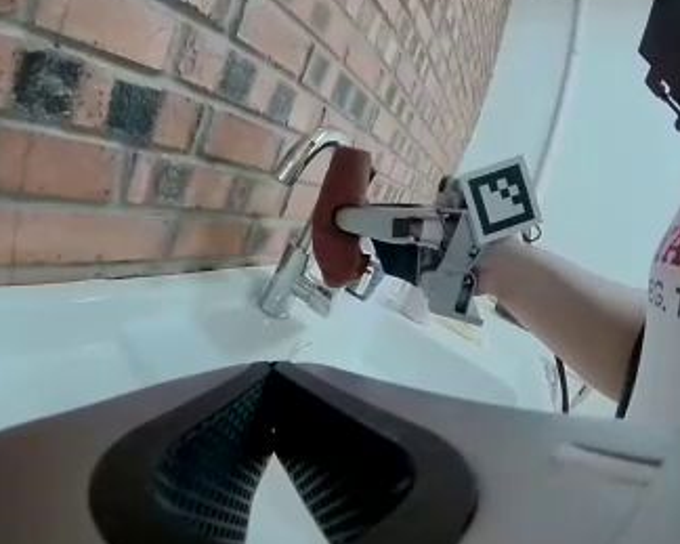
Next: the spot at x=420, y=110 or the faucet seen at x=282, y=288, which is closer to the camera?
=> the faucet seen at x=282, y=288
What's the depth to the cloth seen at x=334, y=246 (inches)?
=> about 13.4 in
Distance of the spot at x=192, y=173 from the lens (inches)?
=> about 11.2 in
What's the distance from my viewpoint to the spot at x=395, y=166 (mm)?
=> about 776 mm
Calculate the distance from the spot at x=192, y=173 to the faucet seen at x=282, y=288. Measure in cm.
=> about 20.0 cm
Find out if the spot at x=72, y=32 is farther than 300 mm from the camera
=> no
